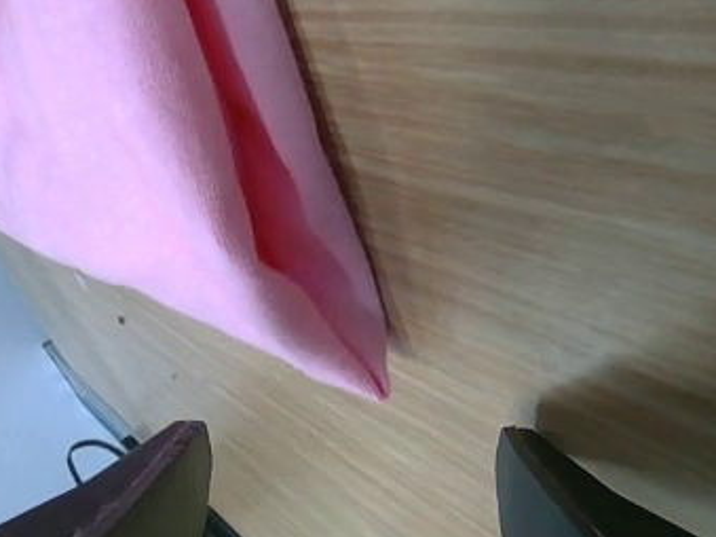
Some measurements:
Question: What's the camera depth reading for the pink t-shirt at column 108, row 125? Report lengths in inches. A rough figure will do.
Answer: 6

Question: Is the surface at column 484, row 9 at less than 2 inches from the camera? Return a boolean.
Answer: False

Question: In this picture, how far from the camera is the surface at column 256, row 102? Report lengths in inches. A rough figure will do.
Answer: 5

